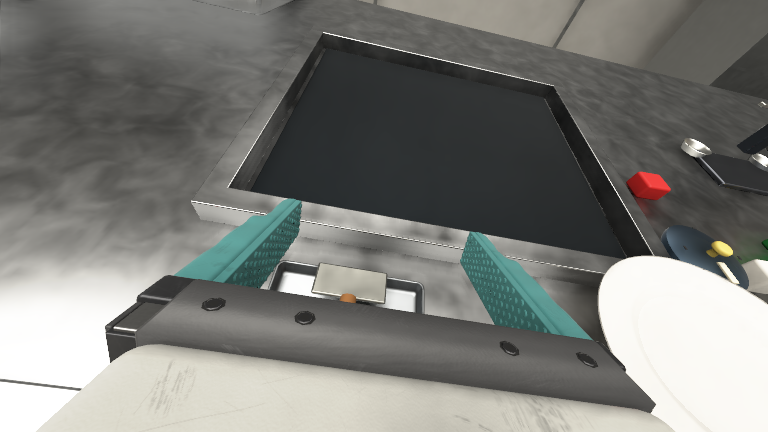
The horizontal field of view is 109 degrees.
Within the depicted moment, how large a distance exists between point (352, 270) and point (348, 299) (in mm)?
38

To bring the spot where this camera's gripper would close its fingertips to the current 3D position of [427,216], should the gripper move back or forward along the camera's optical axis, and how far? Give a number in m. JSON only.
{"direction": "forward", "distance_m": 0.203}

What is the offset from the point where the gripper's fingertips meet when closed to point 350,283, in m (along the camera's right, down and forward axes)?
(-0.035, 0.058, 0.100)

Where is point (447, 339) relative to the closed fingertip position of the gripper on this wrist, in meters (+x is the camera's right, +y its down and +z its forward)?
(0.015, 0.019, -0.118)

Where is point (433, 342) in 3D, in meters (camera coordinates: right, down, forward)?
(0.012, 0.030, 0.066)

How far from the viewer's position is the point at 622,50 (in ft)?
8.080

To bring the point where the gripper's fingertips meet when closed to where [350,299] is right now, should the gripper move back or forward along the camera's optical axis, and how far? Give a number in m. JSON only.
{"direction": "forward", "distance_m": 0.080}

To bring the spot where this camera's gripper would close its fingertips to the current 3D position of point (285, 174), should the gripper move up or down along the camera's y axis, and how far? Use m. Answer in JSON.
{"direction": "up", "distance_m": 0.069}

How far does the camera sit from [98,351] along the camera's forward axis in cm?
24.1

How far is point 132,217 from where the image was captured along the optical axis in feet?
1.050

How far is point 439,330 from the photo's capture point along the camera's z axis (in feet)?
0.230

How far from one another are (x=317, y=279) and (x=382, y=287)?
0.067 metres

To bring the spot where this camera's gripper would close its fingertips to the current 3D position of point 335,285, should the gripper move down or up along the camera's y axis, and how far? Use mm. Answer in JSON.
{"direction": "down", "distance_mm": 59}

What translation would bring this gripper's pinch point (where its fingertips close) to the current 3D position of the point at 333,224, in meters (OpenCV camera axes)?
(-0.058, -0.001, 0.135)

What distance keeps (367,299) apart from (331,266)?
0.052m

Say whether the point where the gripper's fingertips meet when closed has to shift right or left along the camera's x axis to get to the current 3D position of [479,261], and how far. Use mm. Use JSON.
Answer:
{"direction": "right", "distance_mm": 55}

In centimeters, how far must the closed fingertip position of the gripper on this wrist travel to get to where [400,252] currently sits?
16.9

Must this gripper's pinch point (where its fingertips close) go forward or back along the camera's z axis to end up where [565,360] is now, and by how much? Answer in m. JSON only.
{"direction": "back", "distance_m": 0.117}

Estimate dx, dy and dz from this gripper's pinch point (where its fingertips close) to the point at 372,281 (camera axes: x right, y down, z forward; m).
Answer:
(-0.012, 0.057, 0.106)

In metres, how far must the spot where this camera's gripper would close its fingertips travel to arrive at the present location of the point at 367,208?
0.195
